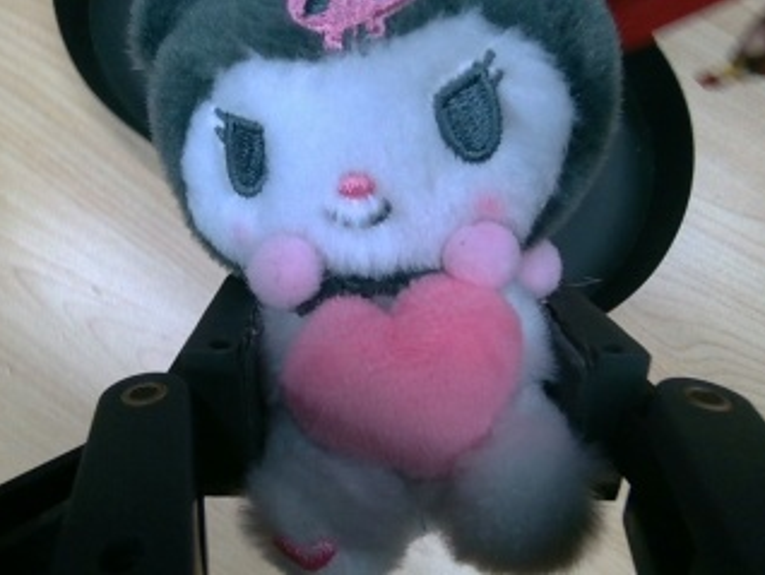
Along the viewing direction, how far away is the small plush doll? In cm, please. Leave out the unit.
7.2

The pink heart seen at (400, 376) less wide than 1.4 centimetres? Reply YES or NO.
NO.

